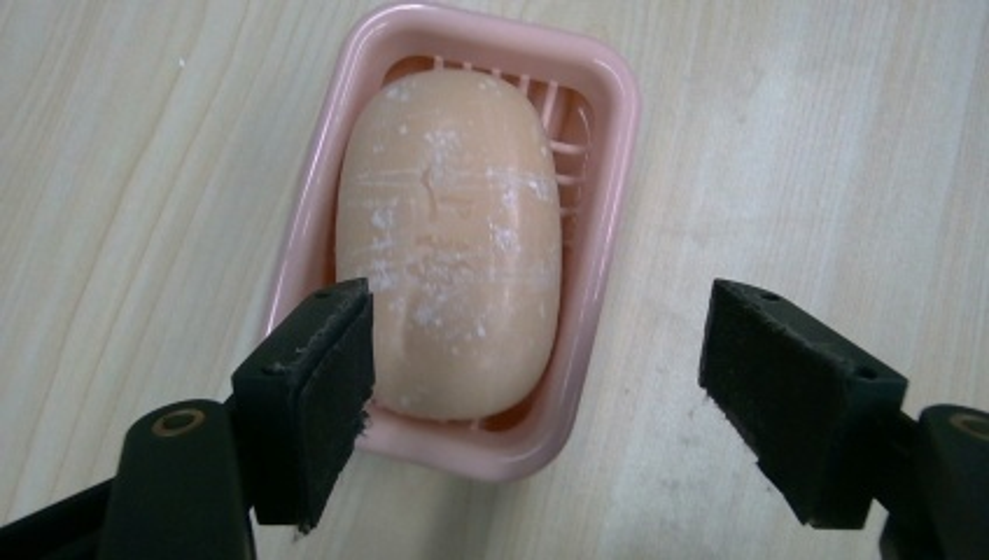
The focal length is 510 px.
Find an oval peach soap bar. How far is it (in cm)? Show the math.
Location: (449, 204)
Edges: (449, 71), (449, 418)
Size in pixels = 418 - 71 = 347 px
True size ≈ 8.8 cm
Distance = focal length * true size / size in pixels = 510 * 8.8 / 347 = 12.9 cm
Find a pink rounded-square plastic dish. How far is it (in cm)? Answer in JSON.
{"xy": [414, 38], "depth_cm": 14.4}
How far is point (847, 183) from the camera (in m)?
0.167
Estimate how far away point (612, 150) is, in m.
0.135
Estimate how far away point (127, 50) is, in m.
0.174
